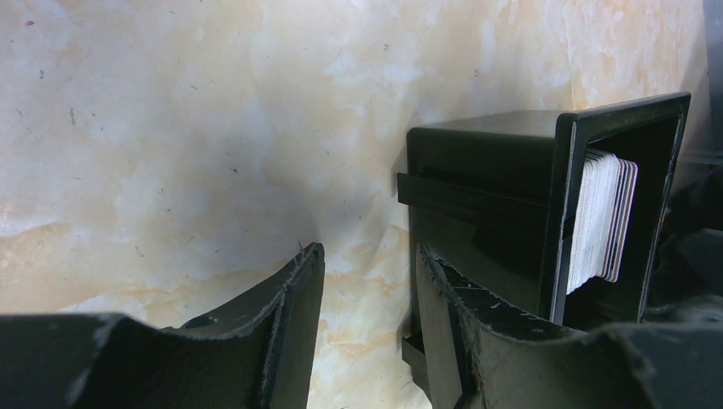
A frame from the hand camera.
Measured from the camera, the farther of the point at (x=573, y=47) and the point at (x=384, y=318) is the point at (x=573, y=47).
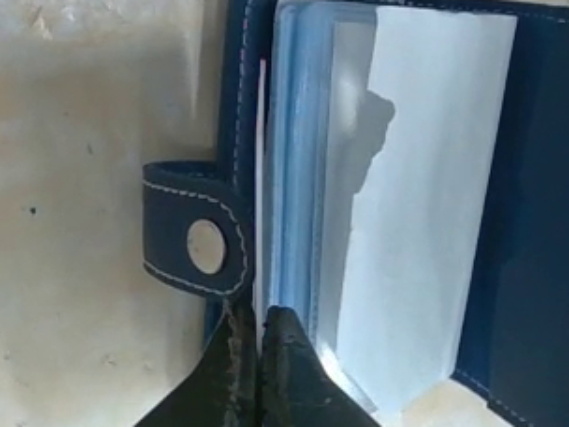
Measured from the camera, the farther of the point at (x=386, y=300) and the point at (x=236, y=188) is the point at (x=386, y=300).
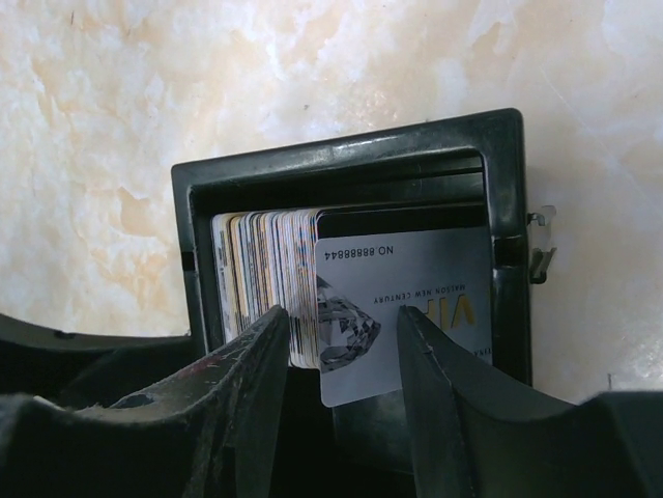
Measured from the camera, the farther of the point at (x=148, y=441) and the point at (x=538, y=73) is the point at (x=538, y=73).
